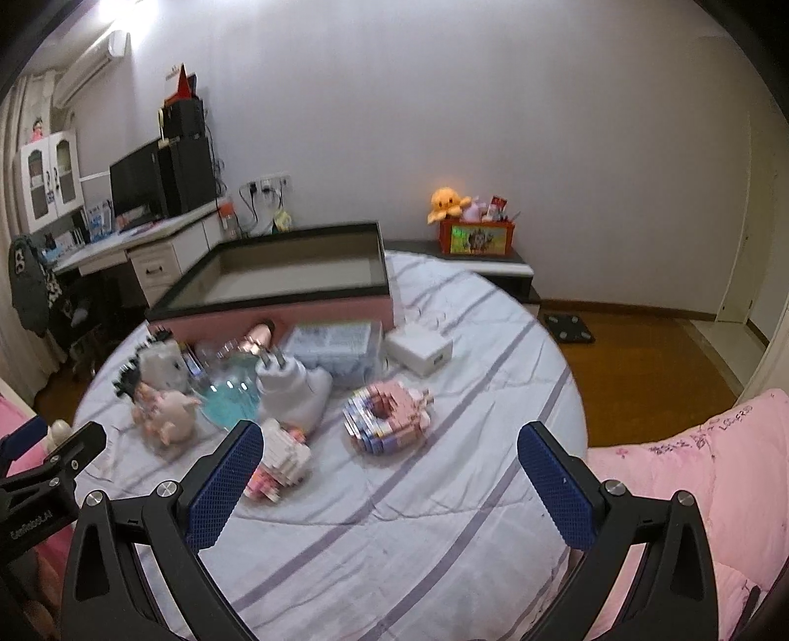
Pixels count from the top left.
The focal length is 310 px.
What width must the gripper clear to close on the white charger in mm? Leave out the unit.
56

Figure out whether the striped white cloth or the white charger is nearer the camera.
striped white cloth

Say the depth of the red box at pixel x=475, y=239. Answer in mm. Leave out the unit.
1256

